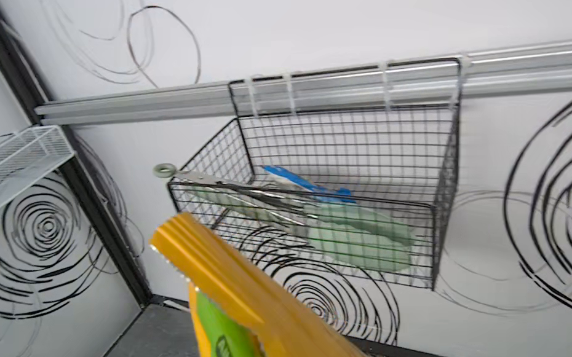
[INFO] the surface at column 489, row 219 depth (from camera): 507mm
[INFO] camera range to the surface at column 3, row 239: 691mm
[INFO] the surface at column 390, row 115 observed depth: 460mm
